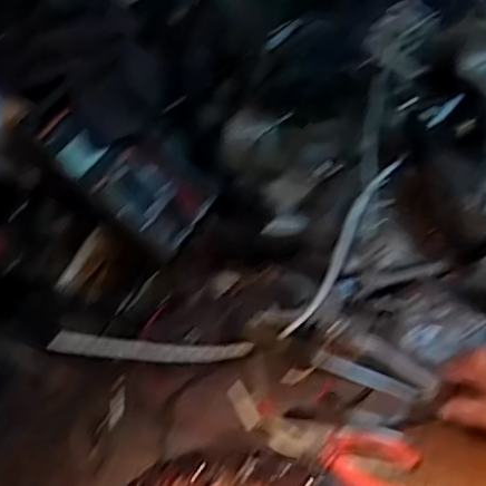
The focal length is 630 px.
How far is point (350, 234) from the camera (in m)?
0.697
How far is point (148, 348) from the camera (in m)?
0.637
